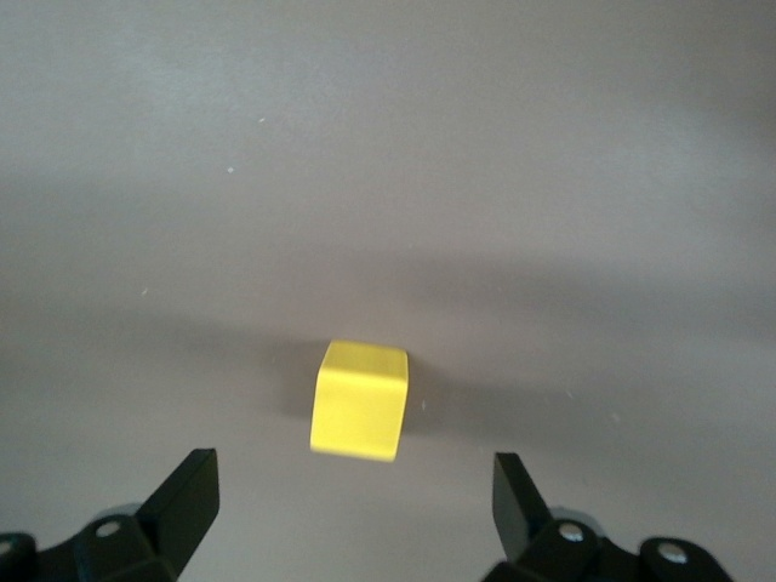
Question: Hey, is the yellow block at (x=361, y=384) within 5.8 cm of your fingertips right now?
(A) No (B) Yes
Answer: A

